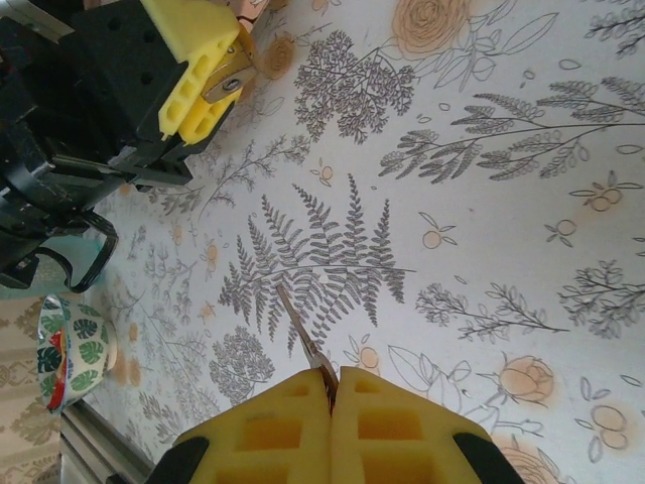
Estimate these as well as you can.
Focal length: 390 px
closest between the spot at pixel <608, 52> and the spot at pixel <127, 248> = spot at pixel <608, 52>
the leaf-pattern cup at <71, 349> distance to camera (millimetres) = 363
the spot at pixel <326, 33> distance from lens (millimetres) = 221
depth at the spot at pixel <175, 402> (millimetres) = 330
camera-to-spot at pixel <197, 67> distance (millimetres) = 178
